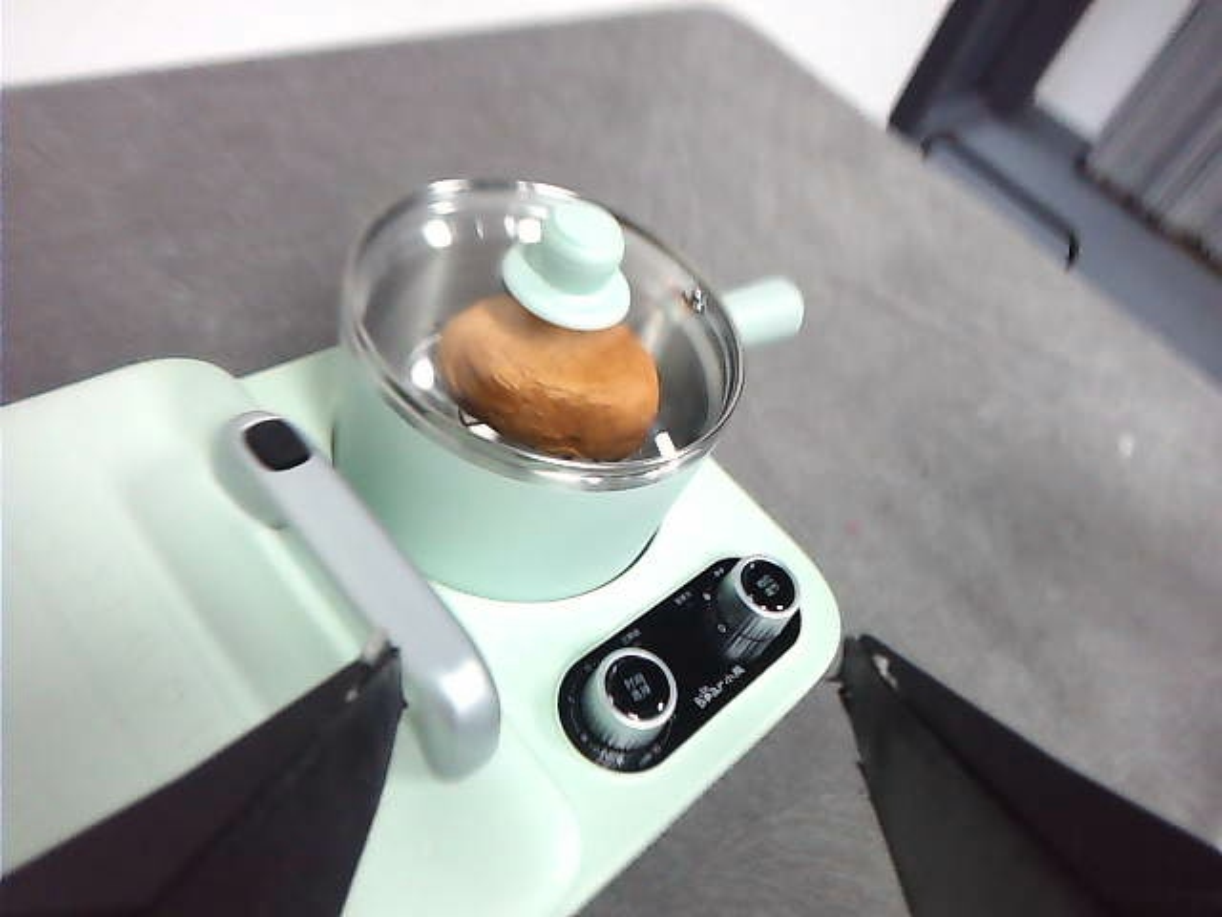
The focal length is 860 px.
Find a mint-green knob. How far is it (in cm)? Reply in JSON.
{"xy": [566, 277], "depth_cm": 31.3}
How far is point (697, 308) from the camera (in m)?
0.375
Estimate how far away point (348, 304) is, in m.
0.312
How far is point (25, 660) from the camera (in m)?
0.258
